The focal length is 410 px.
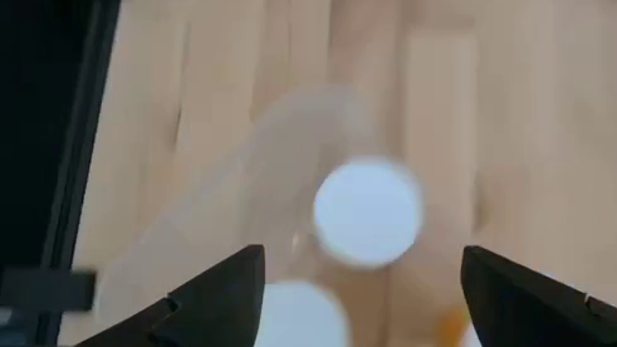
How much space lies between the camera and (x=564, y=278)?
0.686 ft

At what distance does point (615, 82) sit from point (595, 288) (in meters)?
0.121

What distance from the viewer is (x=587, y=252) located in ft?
0.691

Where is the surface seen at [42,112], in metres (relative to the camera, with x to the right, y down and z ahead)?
(-0.177, -0.040, 0.282)

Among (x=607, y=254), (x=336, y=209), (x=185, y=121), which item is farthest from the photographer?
(x=185, y=121)

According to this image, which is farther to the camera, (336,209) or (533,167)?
(533,167)

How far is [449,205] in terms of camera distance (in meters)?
0.228

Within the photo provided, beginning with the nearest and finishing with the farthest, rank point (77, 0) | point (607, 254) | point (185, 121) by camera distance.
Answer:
point (607, 254), point (185, 121), point (77, 0)

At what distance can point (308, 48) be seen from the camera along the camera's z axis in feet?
0.866

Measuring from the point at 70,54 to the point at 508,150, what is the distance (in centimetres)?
29.1

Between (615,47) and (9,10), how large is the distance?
405 mm

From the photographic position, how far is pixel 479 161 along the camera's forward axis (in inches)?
9.10

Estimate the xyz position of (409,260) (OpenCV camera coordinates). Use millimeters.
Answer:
(57, 49, 224)

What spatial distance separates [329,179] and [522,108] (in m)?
0.140

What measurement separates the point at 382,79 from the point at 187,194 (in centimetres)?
13.9

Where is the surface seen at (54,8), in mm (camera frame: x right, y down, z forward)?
(-178, -116, 300)

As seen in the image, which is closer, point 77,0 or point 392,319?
point 392,319

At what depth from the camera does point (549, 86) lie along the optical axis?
0.774ft

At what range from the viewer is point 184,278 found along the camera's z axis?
0.787ft

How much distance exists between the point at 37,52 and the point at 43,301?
170mm

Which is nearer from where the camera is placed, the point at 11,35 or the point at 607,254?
the point at 607,254

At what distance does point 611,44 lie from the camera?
0.236 m

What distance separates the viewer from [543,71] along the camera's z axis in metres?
0.238
